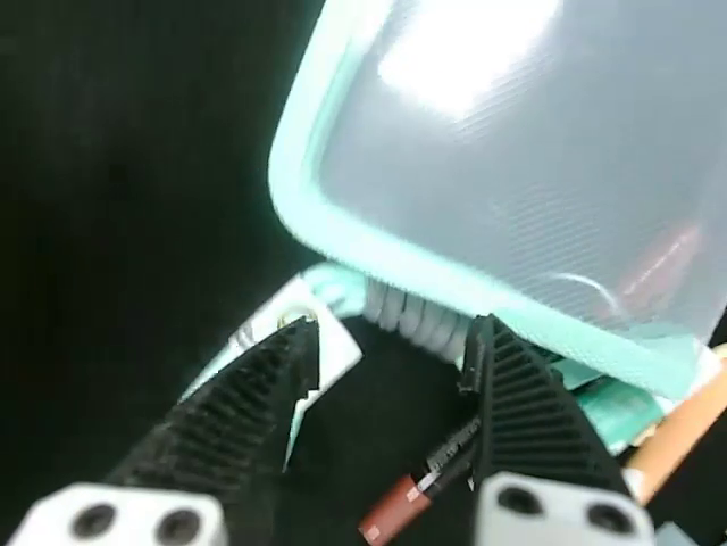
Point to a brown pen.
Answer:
(414, 495)

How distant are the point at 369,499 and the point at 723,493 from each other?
0.396 feet

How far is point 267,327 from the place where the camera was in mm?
158

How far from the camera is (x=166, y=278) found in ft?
0.530

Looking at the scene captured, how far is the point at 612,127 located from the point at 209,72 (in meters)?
0.121

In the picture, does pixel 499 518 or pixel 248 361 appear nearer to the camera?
pixel 499 518

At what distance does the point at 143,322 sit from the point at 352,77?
100 mm

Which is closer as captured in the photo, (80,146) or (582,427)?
(582,427)

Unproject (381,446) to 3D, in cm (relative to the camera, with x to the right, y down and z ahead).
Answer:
(0.8, 6.0, 17.2)

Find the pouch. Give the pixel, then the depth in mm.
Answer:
(510,171), 158 mm

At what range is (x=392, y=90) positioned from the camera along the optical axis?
0.155 m

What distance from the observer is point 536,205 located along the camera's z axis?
0.524ft

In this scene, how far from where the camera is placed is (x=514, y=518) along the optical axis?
7.4 cm

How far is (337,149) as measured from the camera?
0.157 meters

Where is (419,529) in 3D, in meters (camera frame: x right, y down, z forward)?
(0.021, 0.090, 0.176)

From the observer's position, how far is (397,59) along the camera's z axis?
0.153 m

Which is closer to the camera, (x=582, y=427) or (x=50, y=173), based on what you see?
(x=582, y=427)

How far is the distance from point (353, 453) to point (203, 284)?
0.074 metres

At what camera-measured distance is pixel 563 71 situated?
153 mm
